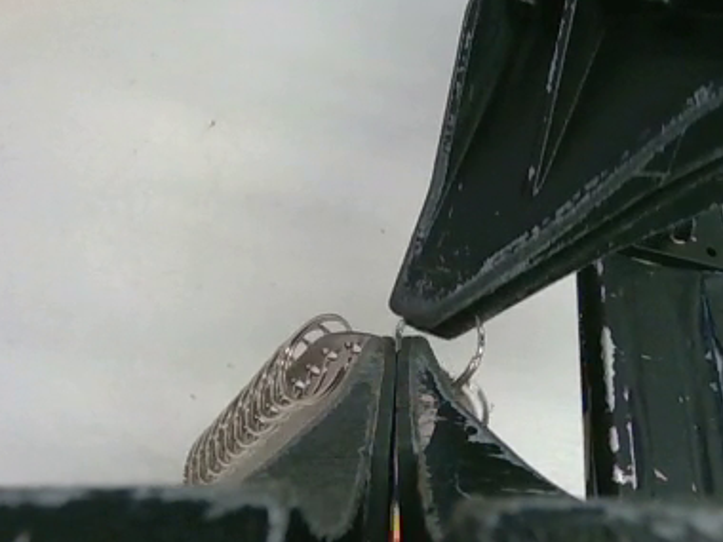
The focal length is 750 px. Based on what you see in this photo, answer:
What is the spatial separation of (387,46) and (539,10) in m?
0.326

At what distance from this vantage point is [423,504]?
0.073 meters

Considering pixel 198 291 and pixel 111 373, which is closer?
pixel 111 373

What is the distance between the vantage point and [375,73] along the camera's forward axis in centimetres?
45.2

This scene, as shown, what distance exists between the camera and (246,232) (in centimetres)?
36.1

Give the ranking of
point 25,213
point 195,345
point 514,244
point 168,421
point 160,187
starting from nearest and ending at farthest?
1. point 514,244
2. point 168,421
3. point 195,345
4. point 25,213
5. point 160,187

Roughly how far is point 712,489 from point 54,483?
27.5 cm

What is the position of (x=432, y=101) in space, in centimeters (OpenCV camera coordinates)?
(4.4, -10.3, 44.7)

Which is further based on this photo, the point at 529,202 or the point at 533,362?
the point at 533,362

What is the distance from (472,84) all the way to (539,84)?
1.4cm

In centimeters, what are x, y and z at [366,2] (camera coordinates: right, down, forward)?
(0.3, -17.9, 49.2)

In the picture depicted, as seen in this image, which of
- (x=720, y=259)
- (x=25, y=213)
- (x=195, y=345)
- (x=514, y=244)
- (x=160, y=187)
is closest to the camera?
(x=514, y=244)

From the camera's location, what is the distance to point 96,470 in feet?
0.928

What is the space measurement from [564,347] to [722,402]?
0.269 ft

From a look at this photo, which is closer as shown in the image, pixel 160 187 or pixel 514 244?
pixel 514 244

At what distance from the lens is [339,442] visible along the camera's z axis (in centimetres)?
9.3

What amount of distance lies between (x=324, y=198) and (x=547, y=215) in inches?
9.94

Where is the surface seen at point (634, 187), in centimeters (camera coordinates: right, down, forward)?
(5.0, -1.5, 13.2)

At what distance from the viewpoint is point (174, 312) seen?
1.076ft

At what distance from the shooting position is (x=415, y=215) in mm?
390

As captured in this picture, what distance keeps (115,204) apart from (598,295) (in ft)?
0.803

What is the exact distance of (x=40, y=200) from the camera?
0.348 metres

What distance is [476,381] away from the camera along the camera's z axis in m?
0.337
